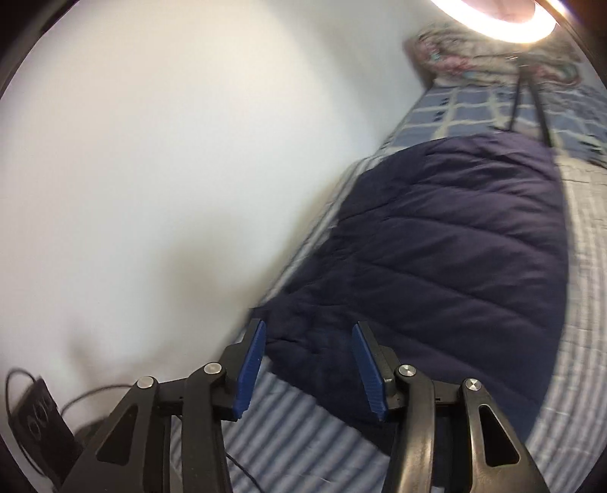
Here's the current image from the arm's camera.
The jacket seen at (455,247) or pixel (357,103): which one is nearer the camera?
the jacket seen at (455,247)
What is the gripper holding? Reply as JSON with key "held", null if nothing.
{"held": null}
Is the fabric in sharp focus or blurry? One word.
Blurry
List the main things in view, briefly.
Gripper, dark quilted fabric item, striped bedding, folded patterned blanket, ring light, black device, cables, white wall
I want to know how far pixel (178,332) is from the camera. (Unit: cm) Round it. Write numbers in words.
thirty-four centimetres
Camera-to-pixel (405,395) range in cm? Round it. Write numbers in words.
six centimetres
